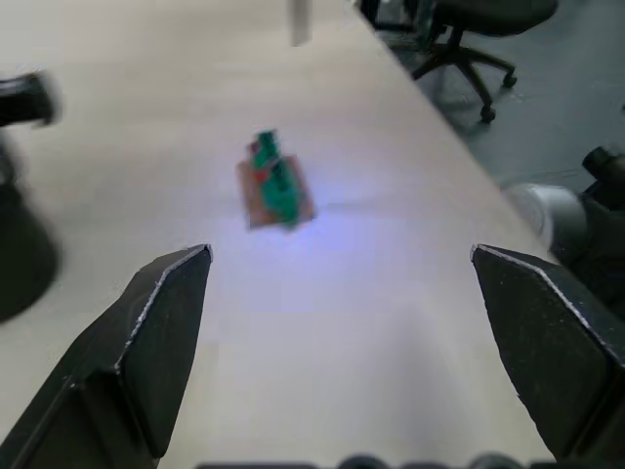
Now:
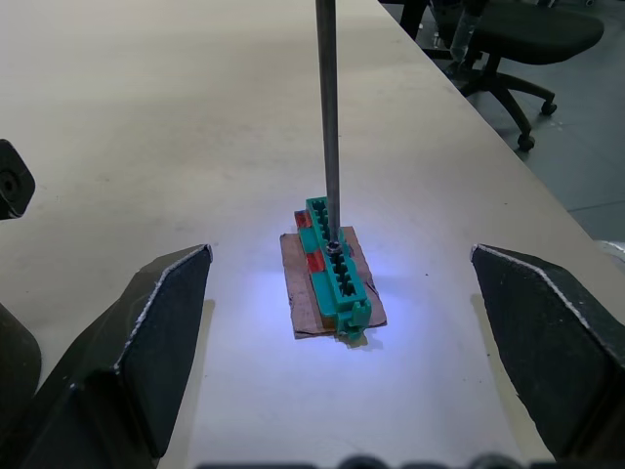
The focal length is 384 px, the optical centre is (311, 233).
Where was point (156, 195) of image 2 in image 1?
[147, 143]
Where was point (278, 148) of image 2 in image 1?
[246, 104]
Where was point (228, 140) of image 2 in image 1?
[203, 99]
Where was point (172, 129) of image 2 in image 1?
[155, 91]
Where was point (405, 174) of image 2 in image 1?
[349, 122]
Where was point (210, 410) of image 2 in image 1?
hidden
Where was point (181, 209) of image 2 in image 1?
[168, 152]
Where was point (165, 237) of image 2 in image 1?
[158, 173]
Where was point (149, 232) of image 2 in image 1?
[145, 169]
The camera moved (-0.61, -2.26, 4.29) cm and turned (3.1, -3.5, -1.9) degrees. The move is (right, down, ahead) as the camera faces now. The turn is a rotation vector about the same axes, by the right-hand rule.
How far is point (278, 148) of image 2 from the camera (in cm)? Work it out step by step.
Same point in image 1: (246, 104)
Lens distortion: small
Corrected for the turn = (246, 104) rotated by (-3.1, 3.5, 1.9) degrees = (275, 126)
Disparity in y = 126 - 148 = -22 px
Pixels from centre = 126 - 233 = -107 px
Depth = (focal length * move down - pixels from centre * move ahead) / disparity = (384 * (-2.26) - (-107) * 4.29) / (-22) = (-867.84 - (-459.03)) / (-22) = -408.81 / (-22) = 18.6 cm
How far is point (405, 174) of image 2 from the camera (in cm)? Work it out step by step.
Same point in image 1: (349, 122)
Lens distortion: small
Corrected for the turn = (349, 122) rotated by (-3.1, 3.5, 1.9) degrees = (375, 145)
Disparity in x = 375 - 405 = -30 px
Pixels from centre = 375 - 311 = 64 px
Depth = (focal length * move right - pixels from centre * move ahead) / disparity = (384 * (-0.61) - 64 * 4.29) / (-30) = (-234.24 - 274.56) / (-30) = -508.8 / (-30) = 17.0 cm
